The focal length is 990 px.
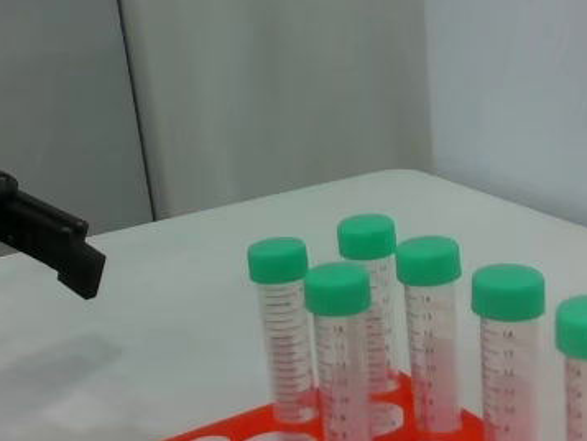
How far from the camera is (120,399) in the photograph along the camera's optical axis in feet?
1.790

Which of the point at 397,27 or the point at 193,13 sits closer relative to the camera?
the point at 397,27

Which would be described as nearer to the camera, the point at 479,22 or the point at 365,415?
the point at 365,415

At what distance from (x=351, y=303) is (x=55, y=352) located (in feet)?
1.092

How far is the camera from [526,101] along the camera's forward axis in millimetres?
758

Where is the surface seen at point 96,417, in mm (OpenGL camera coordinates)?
(-105, -105, -529)

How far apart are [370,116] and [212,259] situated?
436 mm

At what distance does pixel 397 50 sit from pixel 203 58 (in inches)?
19.22

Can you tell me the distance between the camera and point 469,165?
0.837 meters

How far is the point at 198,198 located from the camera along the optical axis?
1633 mm

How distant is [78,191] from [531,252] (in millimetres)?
1269

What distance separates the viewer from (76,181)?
183.6 centimetres

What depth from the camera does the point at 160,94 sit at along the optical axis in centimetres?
166.3

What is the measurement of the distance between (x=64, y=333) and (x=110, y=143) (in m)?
1.222

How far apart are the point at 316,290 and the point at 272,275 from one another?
3.7 centimetres

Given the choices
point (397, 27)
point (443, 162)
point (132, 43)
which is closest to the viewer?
point (443, 162)

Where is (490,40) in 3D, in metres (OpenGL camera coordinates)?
(0.151, 0.138, -0.775)

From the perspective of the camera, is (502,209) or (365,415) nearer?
(365,415)

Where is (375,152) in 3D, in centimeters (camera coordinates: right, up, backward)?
(9.4, 7.8, -114.3)

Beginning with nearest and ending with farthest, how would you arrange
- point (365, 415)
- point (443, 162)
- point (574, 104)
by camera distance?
point (365, 415)
point (574, 104)
point (443, 162)

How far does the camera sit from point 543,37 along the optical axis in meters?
0.725

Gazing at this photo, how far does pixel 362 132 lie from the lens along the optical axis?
1.156m

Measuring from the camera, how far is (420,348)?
1.170 ft
